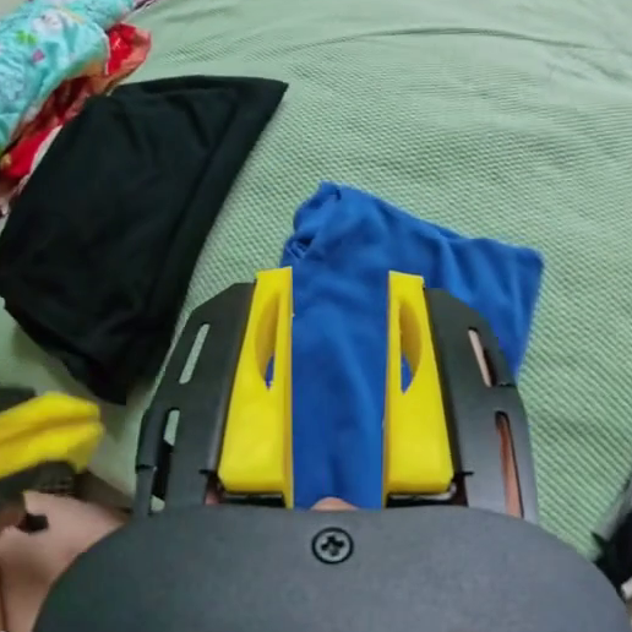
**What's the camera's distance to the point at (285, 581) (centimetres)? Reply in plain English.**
The point at (285, 581) appears at a camera distance of 4.5 cm.

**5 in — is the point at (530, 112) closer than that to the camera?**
Nope

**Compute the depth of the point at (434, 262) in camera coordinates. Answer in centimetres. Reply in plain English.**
The camera sees the point at (434, 262) at a depth of 30.7 cm.

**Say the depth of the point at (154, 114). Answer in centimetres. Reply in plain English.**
Looking through the camera, the point at (154, 114) is about 39.2 cm away.

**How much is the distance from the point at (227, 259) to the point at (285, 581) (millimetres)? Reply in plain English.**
A straight line from the point at (227, 259) to the point at (285, 581) would be 359 mm long.

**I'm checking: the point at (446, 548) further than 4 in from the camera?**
Nope

